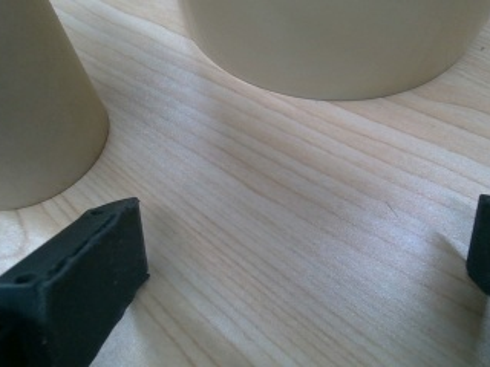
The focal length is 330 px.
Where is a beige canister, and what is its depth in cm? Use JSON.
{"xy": [314, 49], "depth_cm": 10.5}
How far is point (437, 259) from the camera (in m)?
0.096
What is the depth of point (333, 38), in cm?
10.1
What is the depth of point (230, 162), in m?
0.111
